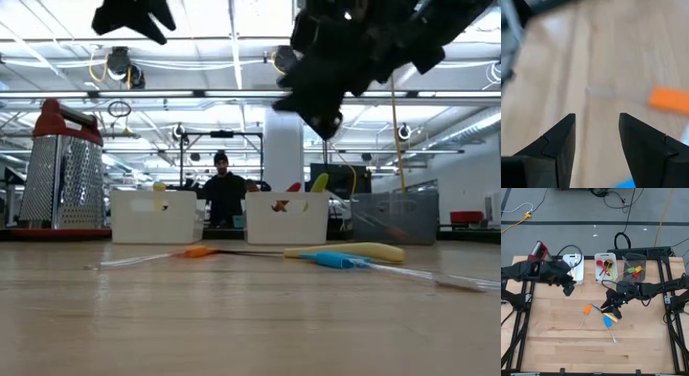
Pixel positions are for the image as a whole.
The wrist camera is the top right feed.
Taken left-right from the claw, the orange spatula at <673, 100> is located 0.12 m to the right.
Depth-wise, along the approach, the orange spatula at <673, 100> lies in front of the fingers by 0.12 m.
